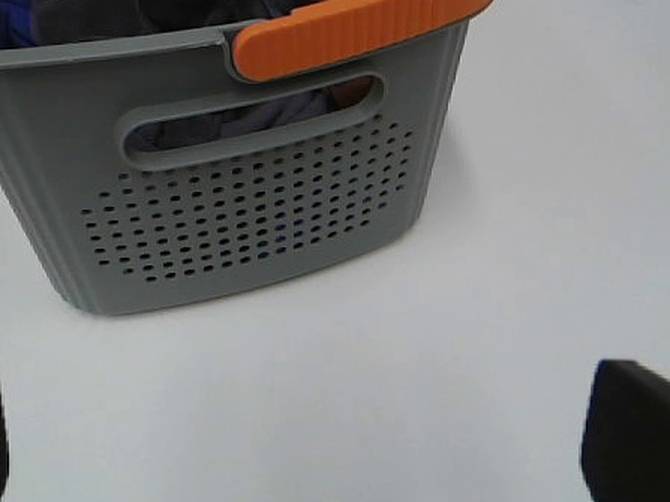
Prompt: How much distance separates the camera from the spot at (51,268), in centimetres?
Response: 38.3

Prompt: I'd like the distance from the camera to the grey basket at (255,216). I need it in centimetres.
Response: 37.5

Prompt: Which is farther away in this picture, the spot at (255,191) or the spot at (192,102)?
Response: spot at (255,191)

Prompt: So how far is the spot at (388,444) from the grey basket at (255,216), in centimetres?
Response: 13.3

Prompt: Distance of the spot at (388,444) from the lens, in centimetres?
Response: 38.0

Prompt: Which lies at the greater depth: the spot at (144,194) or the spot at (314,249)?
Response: spot at (314,249)

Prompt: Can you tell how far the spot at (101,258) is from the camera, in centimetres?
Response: 36.8

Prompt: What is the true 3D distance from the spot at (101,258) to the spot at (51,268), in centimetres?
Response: 3.5

